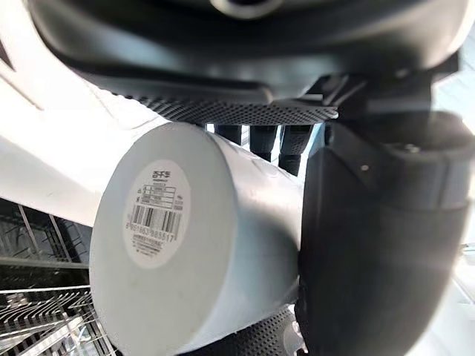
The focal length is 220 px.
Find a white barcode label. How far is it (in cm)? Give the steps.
Position in the image: (157, 211)
Edge pixels: (147, 268), (166, 160)
Size in pixels = sqrt((166 - 147)**2 + (268 - 160)**2) = 110 px
Real size ~ 3.2 cm
Distance from the camera = focal length * real size / size in pixels = 220 * 3.2 / 110 = 6.4 cm
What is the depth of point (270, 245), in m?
0.059
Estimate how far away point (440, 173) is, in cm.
4.1
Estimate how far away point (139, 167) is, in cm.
7.4
